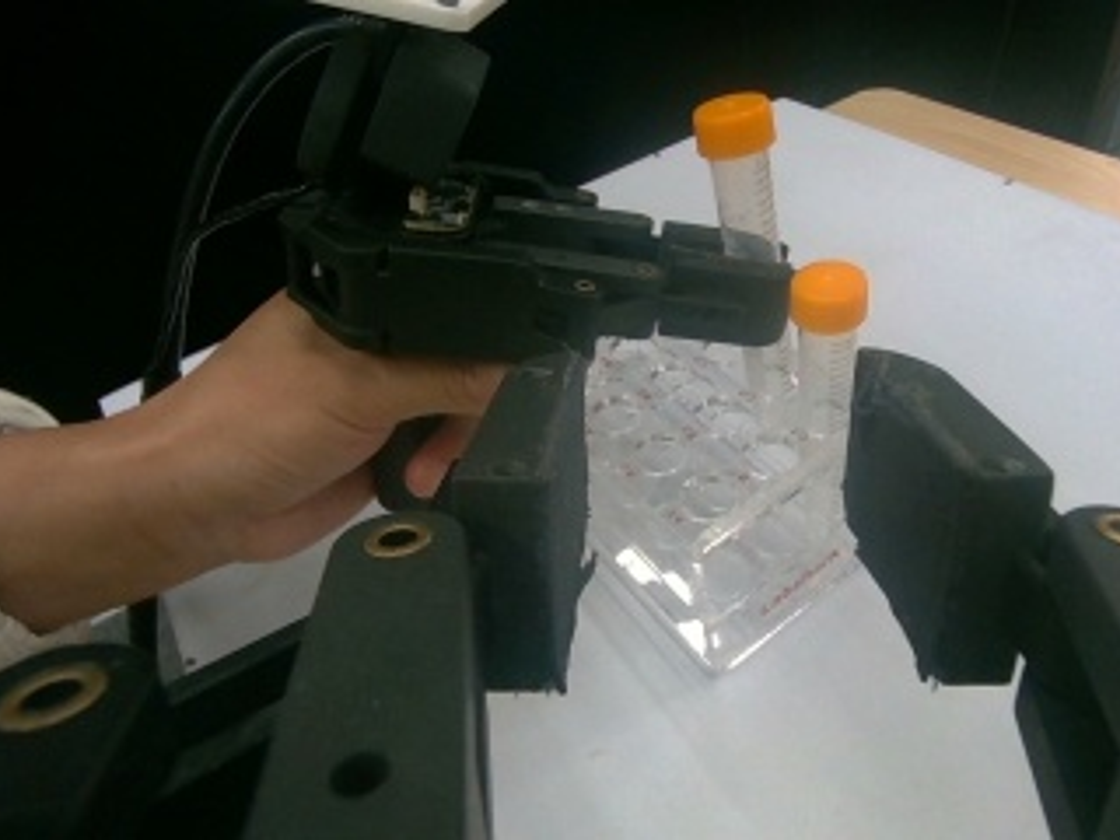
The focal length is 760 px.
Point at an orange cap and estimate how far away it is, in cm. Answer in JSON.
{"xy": [733, 117], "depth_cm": 20.4}
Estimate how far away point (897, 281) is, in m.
0.402
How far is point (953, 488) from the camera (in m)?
0.077
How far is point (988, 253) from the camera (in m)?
0.411
